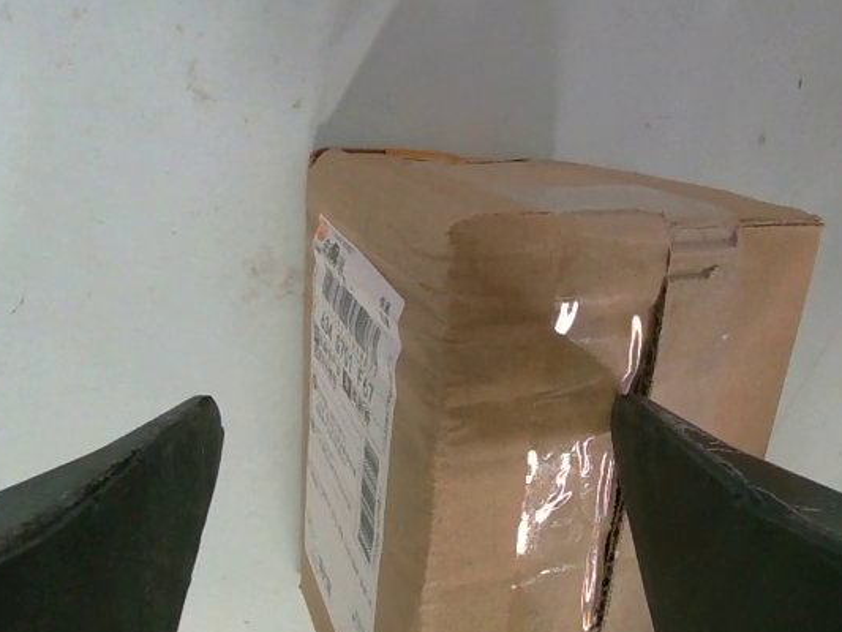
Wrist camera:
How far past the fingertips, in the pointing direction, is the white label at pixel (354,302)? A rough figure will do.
around 3 centimetres
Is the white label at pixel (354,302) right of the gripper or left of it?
left
